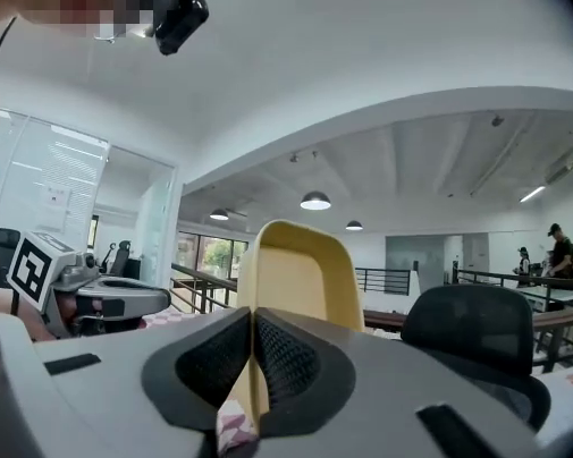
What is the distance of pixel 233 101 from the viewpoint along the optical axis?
5.847 ft

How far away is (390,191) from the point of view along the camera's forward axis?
17.059 feet

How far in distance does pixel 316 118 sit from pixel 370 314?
1.245 metres

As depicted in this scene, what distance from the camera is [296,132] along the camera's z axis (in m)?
1.167

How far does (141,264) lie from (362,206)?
21.488 ft

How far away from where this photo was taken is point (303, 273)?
18.0 centimetres

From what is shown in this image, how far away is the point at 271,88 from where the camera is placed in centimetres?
141.3

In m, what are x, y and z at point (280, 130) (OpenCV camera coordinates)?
(-0.026, -0.773, 1.254)

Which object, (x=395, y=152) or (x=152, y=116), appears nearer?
(x=152, y=116)

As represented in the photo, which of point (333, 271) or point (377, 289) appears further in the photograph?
point (377, 289)

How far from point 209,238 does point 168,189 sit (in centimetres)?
435.9

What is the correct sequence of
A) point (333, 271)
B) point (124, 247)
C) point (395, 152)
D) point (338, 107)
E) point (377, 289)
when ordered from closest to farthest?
point (333, 271)
point (338, 107)
point (124, 247)
point (395, 152)
point (377, 289)

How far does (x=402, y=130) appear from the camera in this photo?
2763mm

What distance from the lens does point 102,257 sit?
2.860m

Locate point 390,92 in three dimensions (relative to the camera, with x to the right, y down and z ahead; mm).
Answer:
(659, -803, 818)

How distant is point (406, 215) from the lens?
5.305 metres

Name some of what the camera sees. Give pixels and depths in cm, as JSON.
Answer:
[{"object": "yellow dish", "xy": [300, 272], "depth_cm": 17.8}]

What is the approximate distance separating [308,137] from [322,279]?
4.208ft
